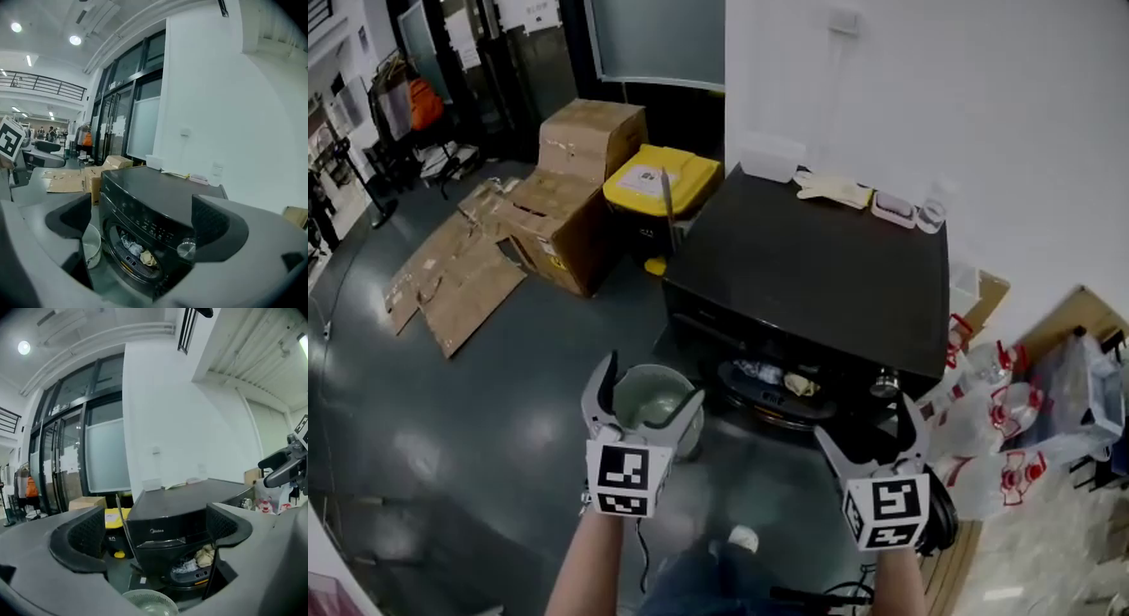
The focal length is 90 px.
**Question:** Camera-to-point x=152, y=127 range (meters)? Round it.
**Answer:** The depth is 1.6 m.

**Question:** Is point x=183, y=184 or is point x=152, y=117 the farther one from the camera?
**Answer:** I'd go with point x=152, y=117.

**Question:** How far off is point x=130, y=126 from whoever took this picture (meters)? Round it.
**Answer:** About 1.9 m.

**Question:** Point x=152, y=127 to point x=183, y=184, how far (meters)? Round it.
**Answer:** About 1.3 m apart.

